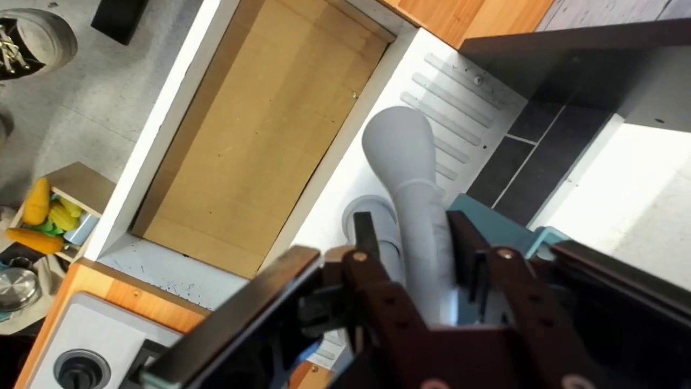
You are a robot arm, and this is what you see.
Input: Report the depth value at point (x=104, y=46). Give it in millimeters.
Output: In this image, the depth of point (x=104, y=46) is roughly 804 mm.
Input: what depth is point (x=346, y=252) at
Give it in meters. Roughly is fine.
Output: The camera is separated from point (x=346, y=252) by 0.13 m.
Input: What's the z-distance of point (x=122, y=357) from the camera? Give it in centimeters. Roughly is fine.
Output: Point (x=122, y=357) has a depth from the camera of 37 cm.
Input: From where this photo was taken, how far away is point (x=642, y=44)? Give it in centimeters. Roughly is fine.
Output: Seen from the camera, point (x=642, y=44) lies at a depth of 16 cm.
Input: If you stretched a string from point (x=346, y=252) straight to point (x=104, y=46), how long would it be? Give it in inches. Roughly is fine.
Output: Point (x=346, y=252) and point (x=104, y=46) sit about 35 in from each other.
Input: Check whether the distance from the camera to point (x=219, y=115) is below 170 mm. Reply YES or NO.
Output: NO.
